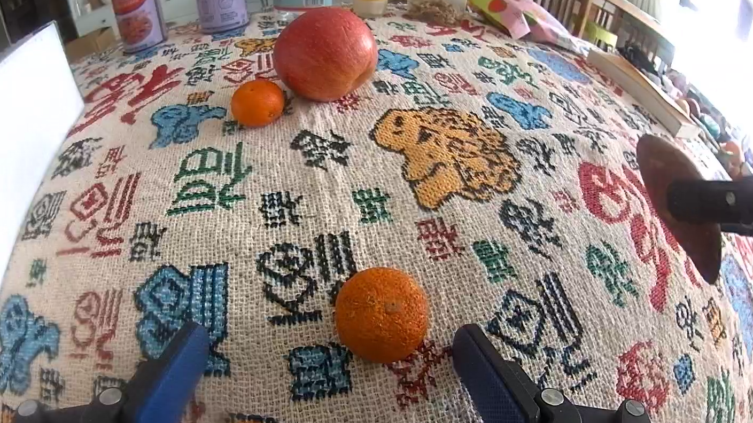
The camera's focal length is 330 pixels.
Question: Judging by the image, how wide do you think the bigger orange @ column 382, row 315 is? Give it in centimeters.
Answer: 3.0

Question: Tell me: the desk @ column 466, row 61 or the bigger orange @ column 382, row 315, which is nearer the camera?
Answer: bigger orange

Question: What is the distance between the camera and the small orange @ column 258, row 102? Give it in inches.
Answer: 7.2

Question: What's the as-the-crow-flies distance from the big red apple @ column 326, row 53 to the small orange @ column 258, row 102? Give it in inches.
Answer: 2.0

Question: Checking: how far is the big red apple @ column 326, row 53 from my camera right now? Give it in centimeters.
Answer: 17.4

